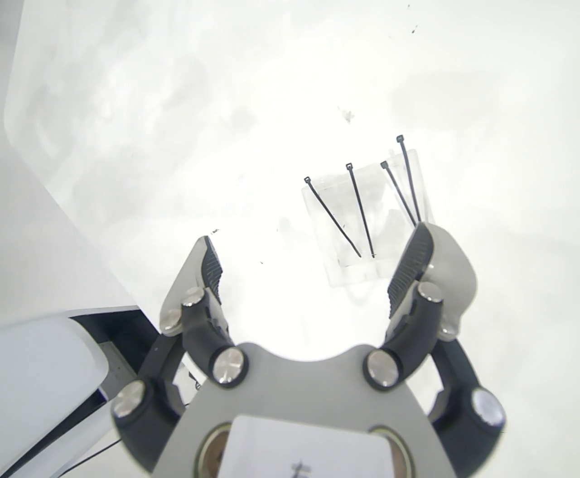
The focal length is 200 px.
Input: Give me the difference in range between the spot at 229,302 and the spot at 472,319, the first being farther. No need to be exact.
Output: 0.09 metres
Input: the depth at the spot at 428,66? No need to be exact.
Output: 0.17 metres
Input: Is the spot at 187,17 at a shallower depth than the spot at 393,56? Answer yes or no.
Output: no
